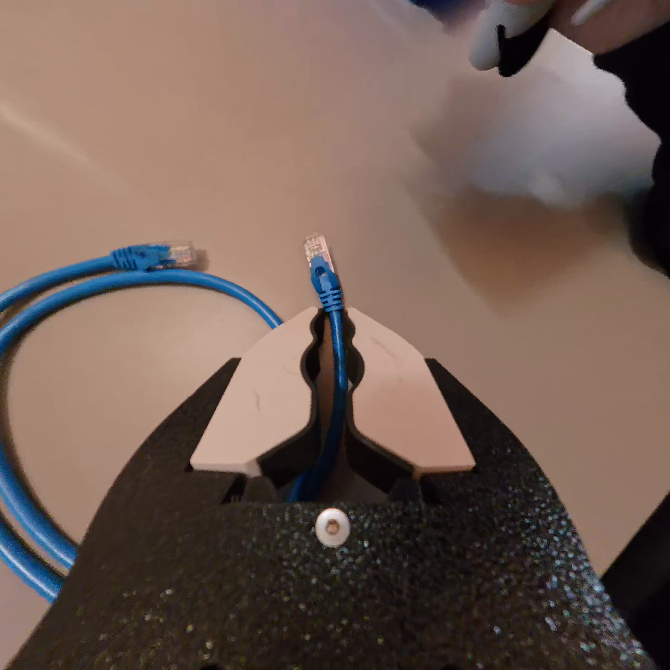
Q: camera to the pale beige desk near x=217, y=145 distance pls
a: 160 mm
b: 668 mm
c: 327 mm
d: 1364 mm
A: a
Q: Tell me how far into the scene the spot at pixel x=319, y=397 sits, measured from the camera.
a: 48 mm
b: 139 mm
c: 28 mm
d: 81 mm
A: b
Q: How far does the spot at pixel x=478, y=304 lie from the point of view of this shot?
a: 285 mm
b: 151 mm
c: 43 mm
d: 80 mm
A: b
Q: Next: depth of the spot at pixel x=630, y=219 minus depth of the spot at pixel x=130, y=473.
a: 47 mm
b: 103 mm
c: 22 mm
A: b
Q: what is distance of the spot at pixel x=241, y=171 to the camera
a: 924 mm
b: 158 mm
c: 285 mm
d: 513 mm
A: b
